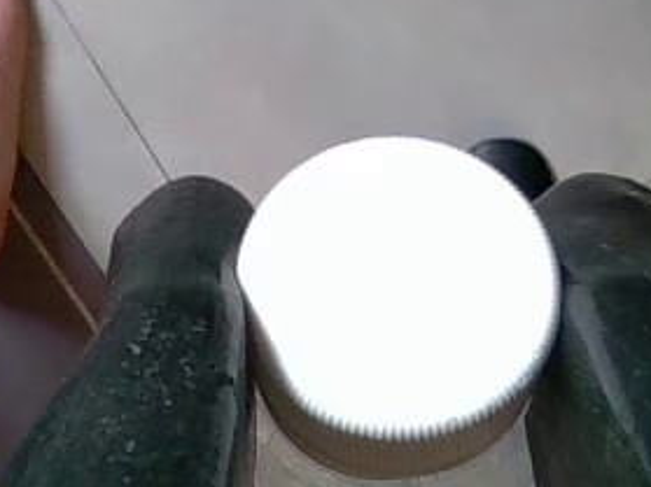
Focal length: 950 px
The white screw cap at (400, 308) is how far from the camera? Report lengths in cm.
8.0

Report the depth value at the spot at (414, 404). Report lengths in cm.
7.7

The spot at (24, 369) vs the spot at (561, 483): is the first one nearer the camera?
No.

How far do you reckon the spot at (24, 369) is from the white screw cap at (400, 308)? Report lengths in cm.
66.6

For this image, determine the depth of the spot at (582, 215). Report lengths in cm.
9.4

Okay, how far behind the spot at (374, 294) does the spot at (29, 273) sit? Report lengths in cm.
61.0

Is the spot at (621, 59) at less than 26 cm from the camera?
No.

